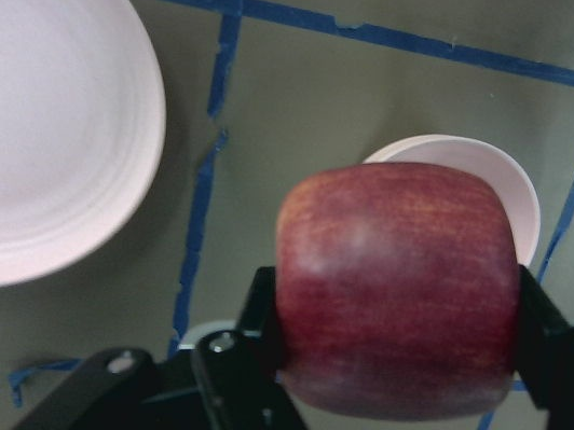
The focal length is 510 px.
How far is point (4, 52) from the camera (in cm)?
25.0
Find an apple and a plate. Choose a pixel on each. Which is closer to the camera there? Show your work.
Apple: at (396, 267), depth ≈ 12.9 cm
Plate: at (82, 101), depth ≈ 26.4 cm
Compare the depths: 12.9 < 26.4
Closer: apple
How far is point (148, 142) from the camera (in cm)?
25.8
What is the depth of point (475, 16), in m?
0.293
